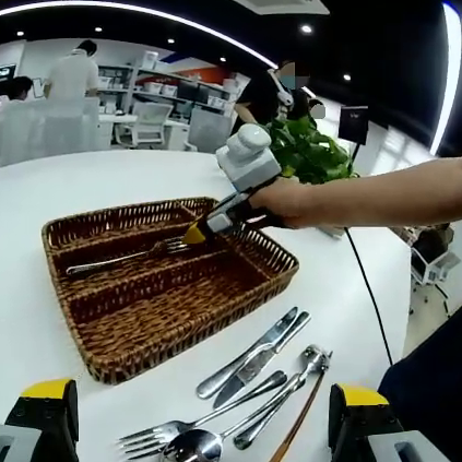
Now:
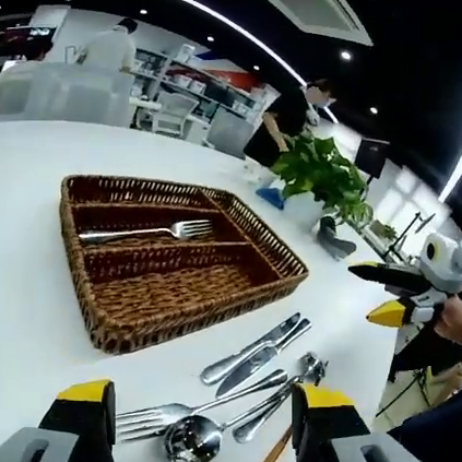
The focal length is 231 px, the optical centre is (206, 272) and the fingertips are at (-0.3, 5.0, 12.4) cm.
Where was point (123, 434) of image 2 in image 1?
[127, 454]
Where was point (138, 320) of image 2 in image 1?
[128, 351]
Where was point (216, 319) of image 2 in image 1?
[206, 333]
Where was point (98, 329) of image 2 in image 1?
[91, 367]
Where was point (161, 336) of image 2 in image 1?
[152, 362]
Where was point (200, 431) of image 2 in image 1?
[199, 444]
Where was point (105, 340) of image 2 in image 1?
[100, 374]
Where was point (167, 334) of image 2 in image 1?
[158, 358]
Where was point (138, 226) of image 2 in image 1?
[121, 255]
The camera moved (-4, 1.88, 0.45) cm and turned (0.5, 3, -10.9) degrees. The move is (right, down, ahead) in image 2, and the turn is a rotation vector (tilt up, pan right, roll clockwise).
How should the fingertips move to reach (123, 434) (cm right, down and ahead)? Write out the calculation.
In image 1: (127, 454)
Lens distortion: too large to triangulate
Depth ≈ 13.8 cm
Right of the camera ≈ -6.3 cm
Down from the camera ≈ 12.5 cm
Offset = (right, down, depth) − fingertips = (-6.3, 12.5, 13.8) − (-0.3, 5.0, 12.4) = (-6.0, 7.5, 1.4) cm
Would the fingertips close on that exact spot? no
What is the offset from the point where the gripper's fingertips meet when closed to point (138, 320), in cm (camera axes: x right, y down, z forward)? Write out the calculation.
In image 1: (128, 351)
Lens distortion: too large to triangulate
Depth ≈ 16.4 cm
Right of the camera ≈ -5.0 cm
Down from the camera ≈ 3.6 cm
Offset = (right, down, depth) − fingertips = (-5.0, 3.6, 16.4) − (-0.3, 5.0, 12.4) = (-4.7, -1.4, 4.0) cm
Would the fingertips close on that exact spot? no
